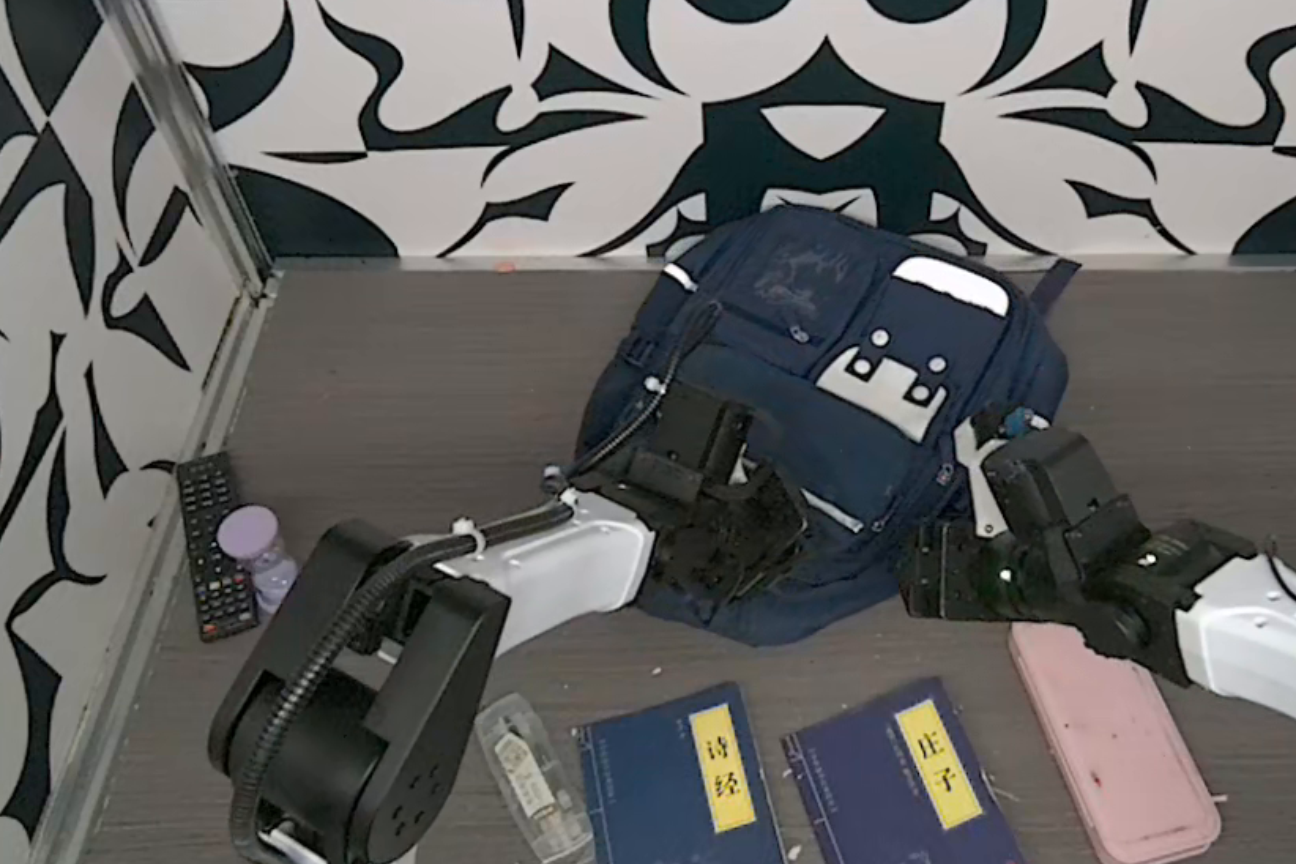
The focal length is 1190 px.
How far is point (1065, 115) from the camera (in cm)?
116.3
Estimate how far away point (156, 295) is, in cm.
109.8
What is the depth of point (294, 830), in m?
0.536
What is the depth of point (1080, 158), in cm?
119.4
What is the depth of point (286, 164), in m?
1.182
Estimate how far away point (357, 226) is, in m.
1.242
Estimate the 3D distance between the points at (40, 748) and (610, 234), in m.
0.686
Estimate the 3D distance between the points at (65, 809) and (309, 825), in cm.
56.7
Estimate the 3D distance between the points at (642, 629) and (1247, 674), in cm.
50.8
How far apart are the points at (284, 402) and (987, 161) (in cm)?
74.1
